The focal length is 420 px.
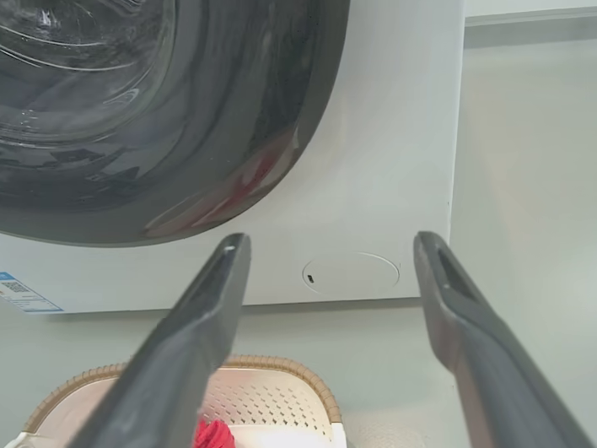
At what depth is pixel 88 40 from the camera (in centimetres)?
32.5

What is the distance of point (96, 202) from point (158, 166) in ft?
0.25

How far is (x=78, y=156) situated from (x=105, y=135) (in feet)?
0.11

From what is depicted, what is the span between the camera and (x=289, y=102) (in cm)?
25.1

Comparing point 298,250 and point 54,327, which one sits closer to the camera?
point 298,250

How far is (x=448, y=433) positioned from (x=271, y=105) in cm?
37.7

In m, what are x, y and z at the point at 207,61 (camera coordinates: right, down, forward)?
(-0.053, -0.097, 0.248)

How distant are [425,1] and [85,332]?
616mm

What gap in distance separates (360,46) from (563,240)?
44.7 centimetres

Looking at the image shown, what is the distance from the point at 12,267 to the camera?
524 millimetres

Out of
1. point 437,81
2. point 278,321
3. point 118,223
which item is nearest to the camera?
point 437,81

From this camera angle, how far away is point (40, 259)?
1.641 ft

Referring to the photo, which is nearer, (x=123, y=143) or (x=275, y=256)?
(x=123, y=143)

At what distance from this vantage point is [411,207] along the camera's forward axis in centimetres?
36.8

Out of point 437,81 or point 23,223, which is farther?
point 23,223

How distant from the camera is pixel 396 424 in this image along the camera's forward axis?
441 mm

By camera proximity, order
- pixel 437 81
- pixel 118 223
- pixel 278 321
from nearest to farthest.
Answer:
1. pixel 437 81
2. pixel 118 223
3. pixel 278 321

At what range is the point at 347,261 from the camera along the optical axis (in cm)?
44.8

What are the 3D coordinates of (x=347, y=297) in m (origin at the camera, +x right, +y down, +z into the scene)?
(0.061, 0.090, 0.512)

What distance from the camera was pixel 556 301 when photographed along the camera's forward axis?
47.9 cm

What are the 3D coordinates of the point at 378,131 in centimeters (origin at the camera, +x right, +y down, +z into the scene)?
(5.9, -6.9, 30.2)

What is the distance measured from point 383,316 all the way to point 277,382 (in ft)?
0.56

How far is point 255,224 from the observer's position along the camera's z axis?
407 millimetres
